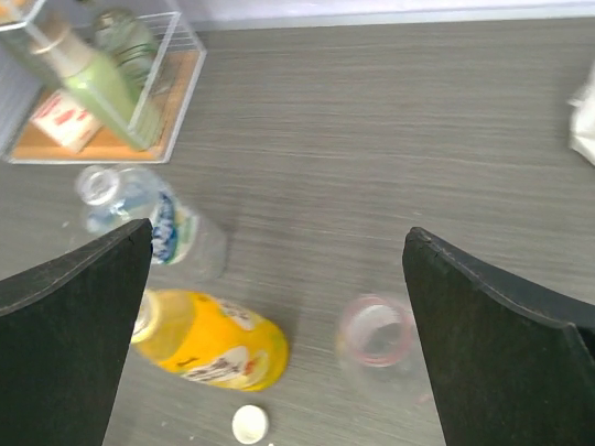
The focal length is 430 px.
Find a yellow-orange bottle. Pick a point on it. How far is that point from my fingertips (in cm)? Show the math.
Where the fingertips would meet: pixel (274, 234), depth: about 14.9 cm
Yellow-orange bottle: pixel (198, 336), depth: about 28.3 cm
Forward = object depth - fingertip depth = 28.3 - 14.9 = 13.4 cm
Right of the fingertips: about -5.2 cm
Down from the fingertips: about 8.3 cm
Total distance = sqrt(forward^2 + right^2 + down^2) = sqrt(13.4^2 + (-5.2)^2 + 8.3^2) = 16.6 cm
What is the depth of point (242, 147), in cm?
55.2
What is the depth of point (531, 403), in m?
0.07
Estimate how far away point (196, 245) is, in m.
0.42
